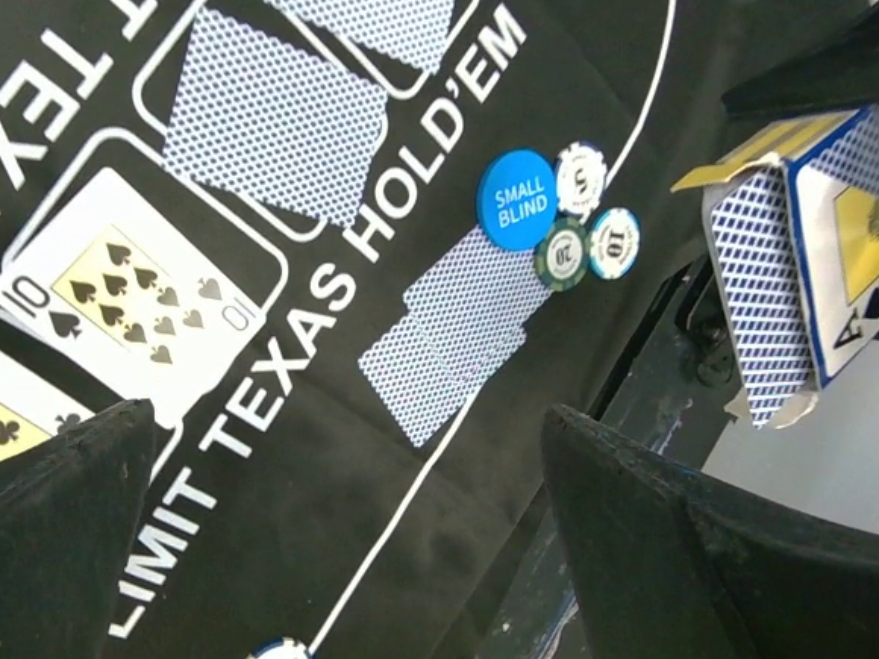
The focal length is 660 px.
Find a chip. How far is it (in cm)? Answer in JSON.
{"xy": [561, 252], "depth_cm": 35.3}
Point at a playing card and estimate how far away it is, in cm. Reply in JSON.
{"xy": [109, 285], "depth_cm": 24.7}
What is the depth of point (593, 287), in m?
0.38
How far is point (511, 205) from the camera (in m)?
0.33
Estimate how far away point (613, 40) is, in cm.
34.5
